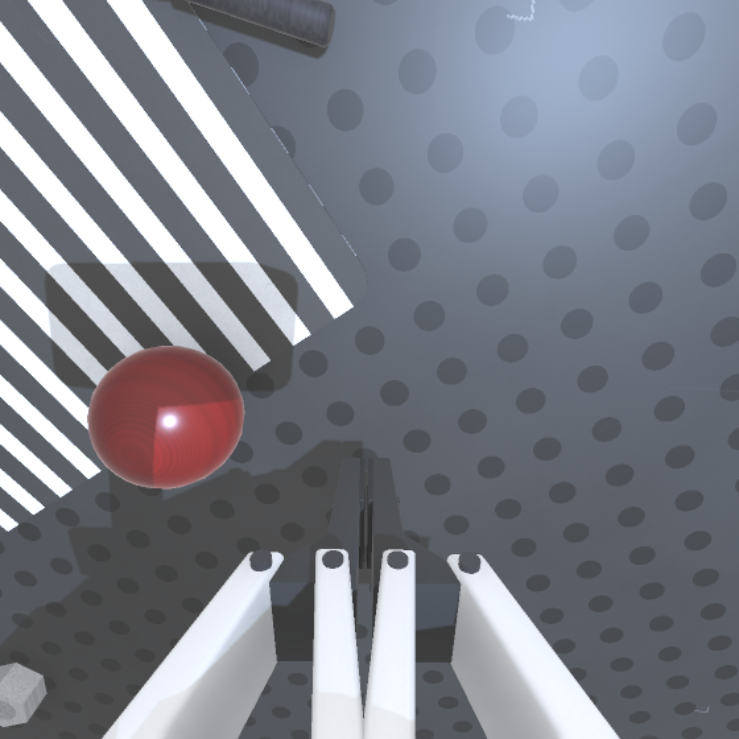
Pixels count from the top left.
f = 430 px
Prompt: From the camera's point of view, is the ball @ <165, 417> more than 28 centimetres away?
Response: no

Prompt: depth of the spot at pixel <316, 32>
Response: 10.4 centimetres

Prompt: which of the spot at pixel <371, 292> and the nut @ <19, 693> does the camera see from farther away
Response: the nut @ <19, 693>

